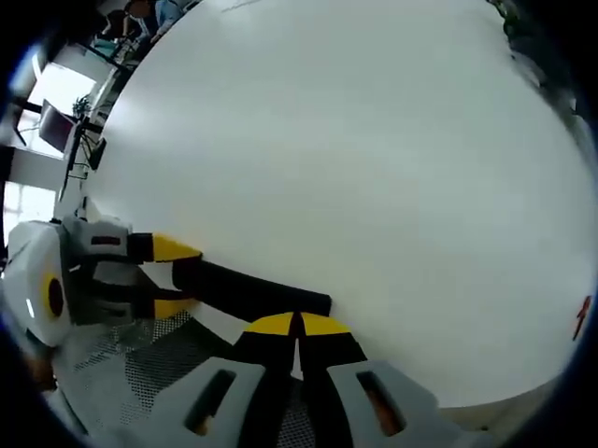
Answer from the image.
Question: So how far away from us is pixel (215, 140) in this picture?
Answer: 17.1 cm.

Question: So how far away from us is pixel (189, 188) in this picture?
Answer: 17.6 cm.

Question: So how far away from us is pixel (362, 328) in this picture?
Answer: 12.1 cm.

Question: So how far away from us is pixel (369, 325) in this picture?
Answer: 12.0 cm.

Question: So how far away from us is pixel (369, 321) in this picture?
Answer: 12.0 cm.

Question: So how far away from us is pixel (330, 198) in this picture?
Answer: 13.5 cm.

